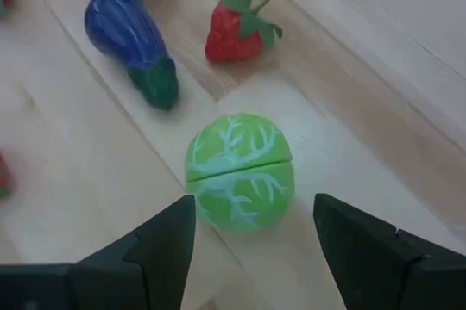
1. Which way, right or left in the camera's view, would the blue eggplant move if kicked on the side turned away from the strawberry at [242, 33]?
Right
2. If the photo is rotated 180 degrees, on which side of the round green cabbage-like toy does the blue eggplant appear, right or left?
Right
